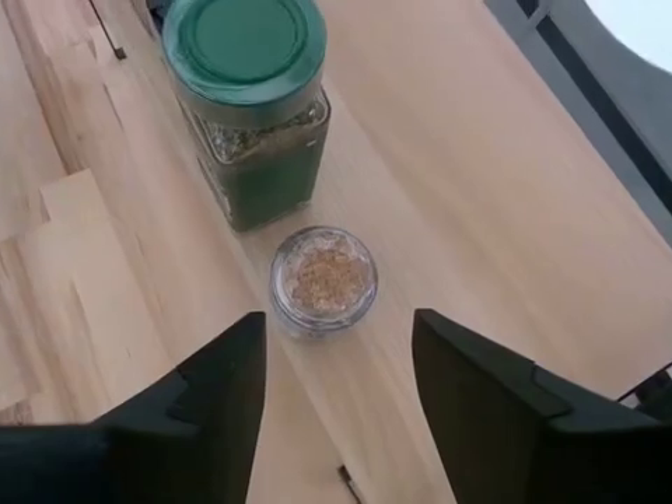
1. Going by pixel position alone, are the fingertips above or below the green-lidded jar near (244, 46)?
The fingertips appear below the green-lidded jar near (244, 46) in the picture.
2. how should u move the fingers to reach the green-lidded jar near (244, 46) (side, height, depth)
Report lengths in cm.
2.6 centimetres to the left, 6.5 centimetres up and 3.9 centimetres forward in the hand's frame.
